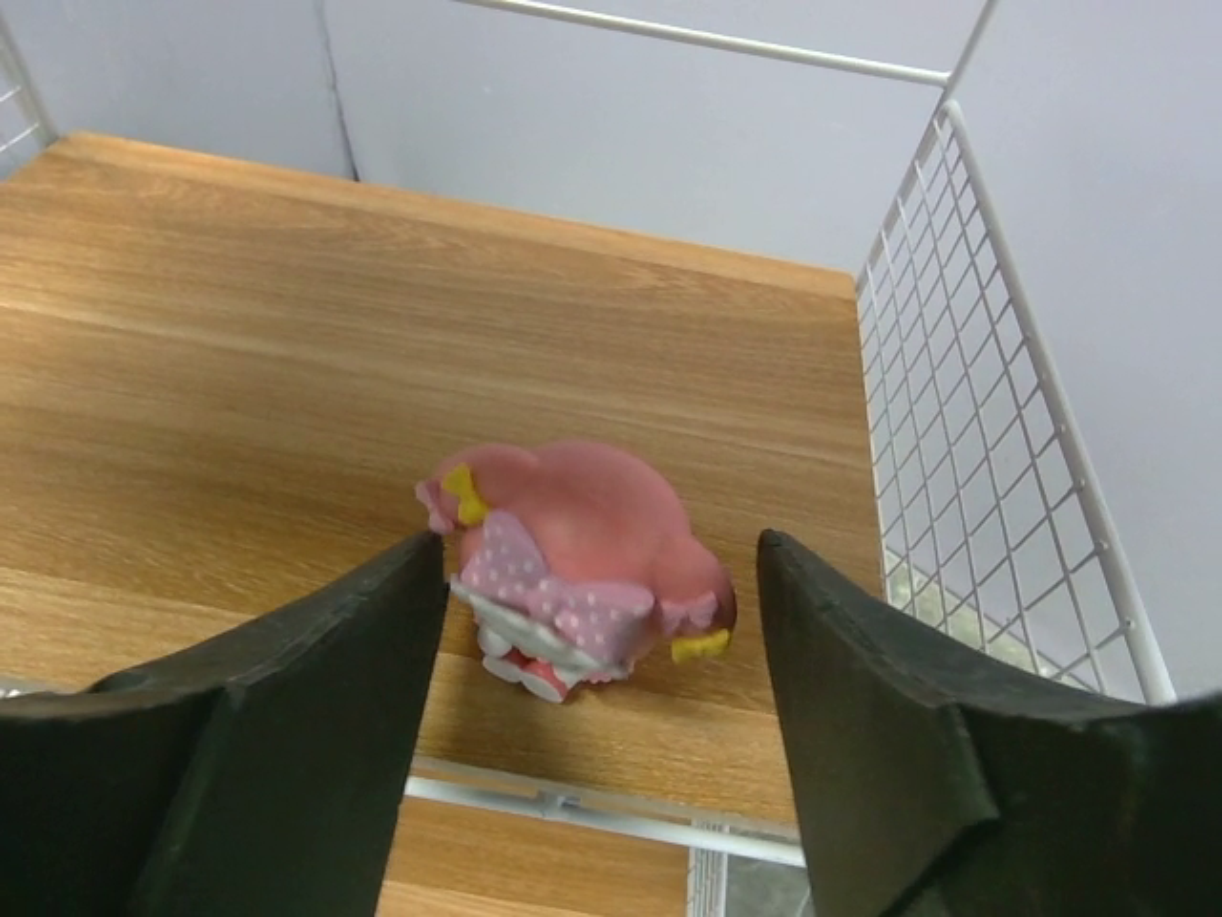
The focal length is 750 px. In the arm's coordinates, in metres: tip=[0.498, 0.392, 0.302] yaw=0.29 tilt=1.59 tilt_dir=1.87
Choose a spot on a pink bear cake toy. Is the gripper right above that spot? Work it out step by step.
Pink bear cake toy: at (583, 564)
Where the gripper would land: (598, 547)
Offset right in the image ≈ -0.004 m
Offset up in the image ≈ -0.021 m
Image right, in the arm's axes = (cos(yaw), sin(yaw)) = (cos(0.29), sin(0.29)) = (0.958, 0.286)
Image up, in the arm's axes = (-sin(yaw), cos(yaw)) = (-0.286, 0.958)
Move = offset right × image right + offset up × image up = -0.004 × (0.958, 0.286) + (-0.021) × (-0.286, 0.958) = (0.002, -0.021) m
New position = tip + move = (0.498, 0.392) + (0.002, -0.021) = (0.500, 0.371) m
Length of the move = √(0.002² + (-0.021)²) = 0.021 m
Lined up (within 0.02 m)? 0.021 ≥ 0.02, so no
